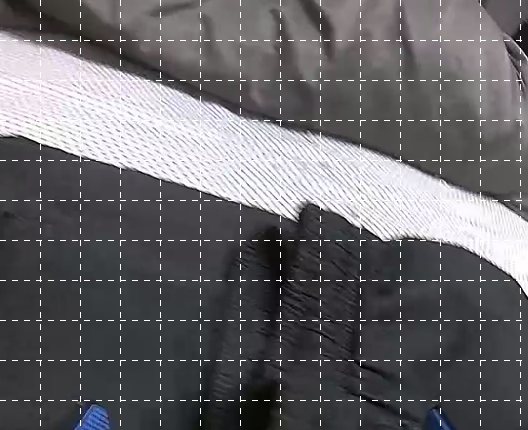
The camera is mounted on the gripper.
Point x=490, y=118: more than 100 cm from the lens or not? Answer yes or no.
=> no
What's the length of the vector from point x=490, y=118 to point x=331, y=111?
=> 23.0 cm
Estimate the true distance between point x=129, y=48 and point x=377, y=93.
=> 30.5 cm
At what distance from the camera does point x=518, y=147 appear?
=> 55.8 cm
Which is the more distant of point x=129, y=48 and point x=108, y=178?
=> point x=129, y=48
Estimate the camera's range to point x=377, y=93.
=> 52.1 cm
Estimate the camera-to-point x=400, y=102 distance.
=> 52.4 cm
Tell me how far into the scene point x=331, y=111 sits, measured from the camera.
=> 52.2 cm
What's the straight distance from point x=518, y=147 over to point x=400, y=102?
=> 20.5 cm
